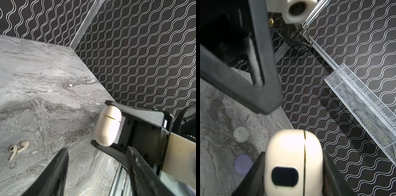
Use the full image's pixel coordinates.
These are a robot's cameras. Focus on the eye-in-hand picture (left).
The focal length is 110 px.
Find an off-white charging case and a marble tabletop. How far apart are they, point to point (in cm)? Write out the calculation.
Off-white charging case: at (108, 125), depth ≈ 11.6 cm
Marble tabletop: at (12, 68), depth ≈ 40.7 cm
Offset in the image plane ≈ 34.9 cm
Depth offset = 40.7 − 11.6 = 29.1 cm
Distance = √(offset in the image plane² + depth offset²) = √(34.9² + 29.1²) = 45.4 cm
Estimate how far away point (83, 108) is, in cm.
52.4
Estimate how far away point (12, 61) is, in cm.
42.3
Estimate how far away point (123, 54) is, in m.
0.752
